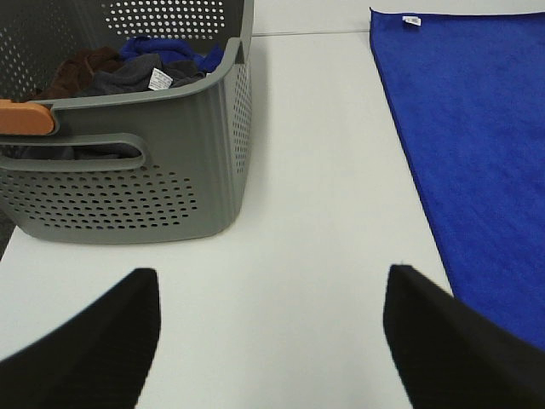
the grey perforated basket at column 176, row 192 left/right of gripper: left
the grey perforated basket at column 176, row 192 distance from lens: 36.5 centimeters
